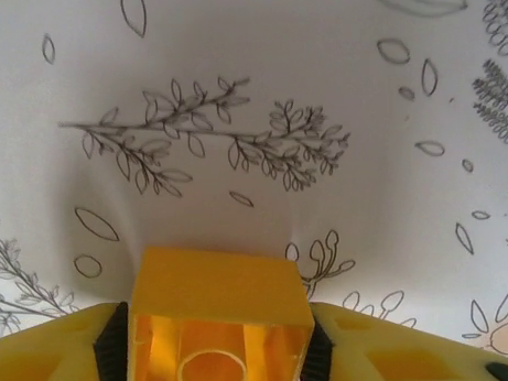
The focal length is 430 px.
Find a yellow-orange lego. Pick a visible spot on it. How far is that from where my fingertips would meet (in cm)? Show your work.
Where the fingertips would meet: at (213, 322), depth ≈ 9.4 cm
Yellow-orange lego: at (222, 322), depth ≈ 7.8 cm
Forward = object depth - fingertip depth = 7.8 - 9.4 = -1.6 cm
Right of the fingertips ≈ 0.1 cm
Down from the fingertips ≈ -0.6 cm
Straight-line distance = sqrt(forward^2 + right^2 + down^2) = sqrt((-1.6)^2 + 0.1^2 + (-0.6)^2) = 1.7 cm
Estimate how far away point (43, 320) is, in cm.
10.3
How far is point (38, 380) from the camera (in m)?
0.071
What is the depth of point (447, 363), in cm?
6.4
